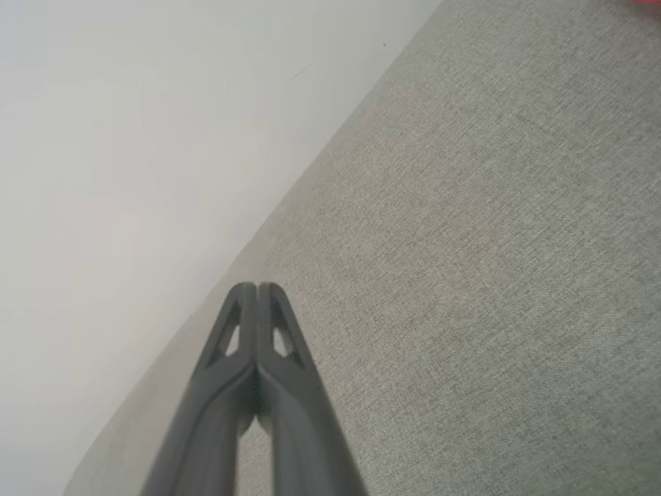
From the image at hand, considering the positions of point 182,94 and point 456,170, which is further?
point 182,94

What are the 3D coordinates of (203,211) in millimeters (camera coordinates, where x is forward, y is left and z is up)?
(614, 174, 48)

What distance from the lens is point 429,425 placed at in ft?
0.647

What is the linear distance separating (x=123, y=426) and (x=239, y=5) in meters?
0.505

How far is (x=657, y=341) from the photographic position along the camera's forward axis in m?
0.153

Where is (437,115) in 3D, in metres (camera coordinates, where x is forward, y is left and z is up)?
(0.285, -0.062, 0.079)

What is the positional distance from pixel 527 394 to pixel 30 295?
67.6 centimetres

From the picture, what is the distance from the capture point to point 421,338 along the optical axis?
8.55 inches

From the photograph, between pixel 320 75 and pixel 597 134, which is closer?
pixel 597 134

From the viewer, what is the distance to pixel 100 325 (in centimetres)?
67.6

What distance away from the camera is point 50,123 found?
505 millimetres

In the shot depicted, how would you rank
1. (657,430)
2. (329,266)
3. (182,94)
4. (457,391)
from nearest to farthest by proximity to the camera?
(657,430)
(457,391)
(329,266)
(182,94)

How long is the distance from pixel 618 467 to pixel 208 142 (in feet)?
1.698

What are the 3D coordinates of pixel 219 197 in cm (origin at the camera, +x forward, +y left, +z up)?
(60.9, 15.0, 6.7)

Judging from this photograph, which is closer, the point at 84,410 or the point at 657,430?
the point at 657,430

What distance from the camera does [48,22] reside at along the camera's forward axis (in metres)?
0.449

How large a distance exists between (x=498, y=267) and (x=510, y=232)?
0.051 ft

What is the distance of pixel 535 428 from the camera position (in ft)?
0.553

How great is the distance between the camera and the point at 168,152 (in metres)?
0.560

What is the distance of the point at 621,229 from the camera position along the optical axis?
6.85 inches

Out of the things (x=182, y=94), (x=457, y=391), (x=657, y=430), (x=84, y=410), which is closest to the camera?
(x=657, y=430)

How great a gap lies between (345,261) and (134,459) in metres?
0.319

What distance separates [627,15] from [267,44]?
15.42 inches
